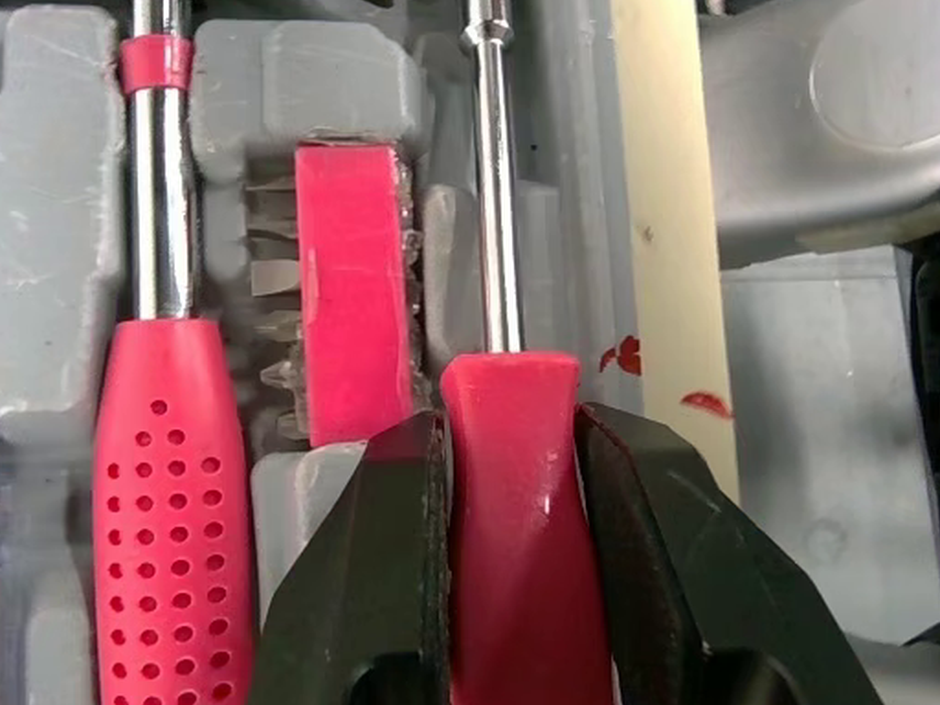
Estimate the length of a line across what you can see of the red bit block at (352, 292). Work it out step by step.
True size ~ 1.6 cm
Edge pixels: (301, 295), (411, 290)
Size in the image = sqrt((411 - 301)**2 + (295 - 290)**2) = 110 px
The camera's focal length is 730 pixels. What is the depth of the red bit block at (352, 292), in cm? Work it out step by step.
Depth = focal length * true size / size in the image = 730 * 1.6 / 110 = 10.6 cm
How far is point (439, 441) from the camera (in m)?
0.090
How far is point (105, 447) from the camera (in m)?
0.101
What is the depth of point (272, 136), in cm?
10.8
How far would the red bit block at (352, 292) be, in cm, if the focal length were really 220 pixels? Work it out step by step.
Depth = focal length * true size / size in the image = 220 * 1.6 / 110 = 3.2 cm
